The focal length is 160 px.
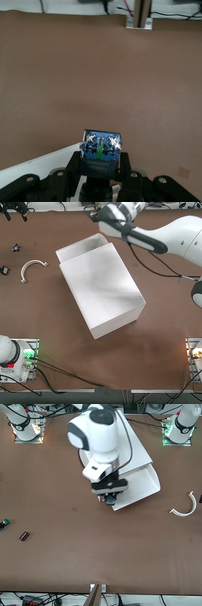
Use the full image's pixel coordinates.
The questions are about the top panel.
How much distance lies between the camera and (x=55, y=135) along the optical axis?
1.614ft

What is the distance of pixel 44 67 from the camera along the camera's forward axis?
1.766ft

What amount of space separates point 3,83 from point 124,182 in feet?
1.84

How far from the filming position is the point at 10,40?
576mm

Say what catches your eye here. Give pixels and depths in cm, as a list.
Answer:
- button [100, 154]: 15.0 cm

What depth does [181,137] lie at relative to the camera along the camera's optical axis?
44.0 centimetres

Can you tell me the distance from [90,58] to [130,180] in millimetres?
457

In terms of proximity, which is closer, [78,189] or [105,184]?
[105,184]

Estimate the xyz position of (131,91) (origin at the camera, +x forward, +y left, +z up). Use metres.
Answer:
(0.484, -0.092, 0.027)

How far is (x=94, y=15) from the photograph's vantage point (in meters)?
0.55

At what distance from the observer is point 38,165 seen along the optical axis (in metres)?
0.26

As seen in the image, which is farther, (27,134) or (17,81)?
(17,81)

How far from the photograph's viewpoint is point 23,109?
521mm

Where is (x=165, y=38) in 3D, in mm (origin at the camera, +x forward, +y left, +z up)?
(500, -203, 196)

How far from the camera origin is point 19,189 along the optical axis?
10.3 cm

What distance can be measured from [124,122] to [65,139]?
18.1cm

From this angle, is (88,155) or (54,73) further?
(54,73)

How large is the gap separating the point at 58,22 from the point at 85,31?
0.10m
